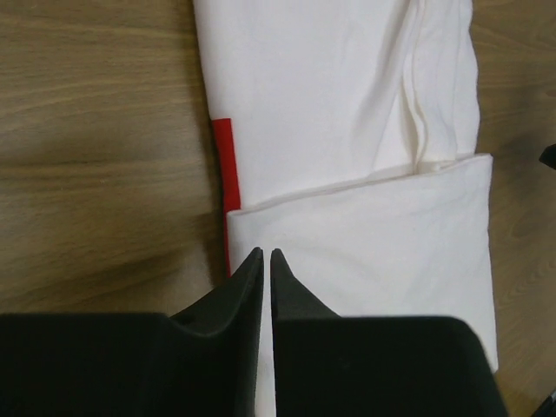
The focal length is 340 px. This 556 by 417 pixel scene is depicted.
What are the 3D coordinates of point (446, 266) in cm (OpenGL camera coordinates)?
(13.4, -4.3, -27.2)

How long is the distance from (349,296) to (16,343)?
0.650 ft

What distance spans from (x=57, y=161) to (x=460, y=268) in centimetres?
29.2

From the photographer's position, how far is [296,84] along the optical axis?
0.614 ft

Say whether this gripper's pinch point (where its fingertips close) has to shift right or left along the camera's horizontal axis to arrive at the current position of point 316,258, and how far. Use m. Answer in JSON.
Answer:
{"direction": "right", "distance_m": 0.027}

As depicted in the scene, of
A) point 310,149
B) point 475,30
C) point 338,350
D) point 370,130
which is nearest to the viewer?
point 338,350

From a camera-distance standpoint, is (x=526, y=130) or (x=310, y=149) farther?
(x=526, y=130)

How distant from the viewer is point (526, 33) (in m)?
0.34

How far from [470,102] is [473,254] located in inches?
5.09

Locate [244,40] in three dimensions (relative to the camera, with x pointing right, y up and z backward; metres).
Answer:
(-0.018, 0.085, -0.166)

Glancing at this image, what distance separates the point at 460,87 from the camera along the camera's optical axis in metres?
0.27

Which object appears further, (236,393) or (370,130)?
(370,130)

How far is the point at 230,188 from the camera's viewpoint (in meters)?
0.17

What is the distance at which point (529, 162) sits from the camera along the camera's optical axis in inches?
14.70

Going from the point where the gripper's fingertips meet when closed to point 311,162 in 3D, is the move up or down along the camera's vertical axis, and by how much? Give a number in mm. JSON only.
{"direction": "up", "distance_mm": 48}

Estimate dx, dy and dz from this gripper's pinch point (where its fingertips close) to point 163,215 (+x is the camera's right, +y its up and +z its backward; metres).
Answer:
(-0.049, 0.018, -0.013)

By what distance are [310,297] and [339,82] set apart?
15.4cm

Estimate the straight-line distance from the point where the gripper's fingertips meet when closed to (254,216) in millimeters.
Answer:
31

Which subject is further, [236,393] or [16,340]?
[236,393]

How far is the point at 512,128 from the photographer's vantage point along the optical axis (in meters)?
0.34

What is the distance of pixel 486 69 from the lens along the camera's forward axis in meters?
0.31

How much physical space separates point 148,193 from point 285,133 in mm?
78

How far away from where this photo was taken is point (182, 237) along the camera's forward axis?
16.9 cm

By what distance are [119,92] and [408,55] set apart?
186 mm

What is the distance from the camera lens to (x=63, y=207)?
140 mm

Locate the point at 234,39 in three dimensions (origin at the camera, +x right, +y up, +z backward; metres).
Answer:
(-0.022, 0.084, -0.163)

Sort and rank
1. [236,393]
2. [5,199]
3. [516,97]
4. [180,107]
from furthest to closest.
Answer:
[516,97] → [180,107] → [5,199] → [236,393]
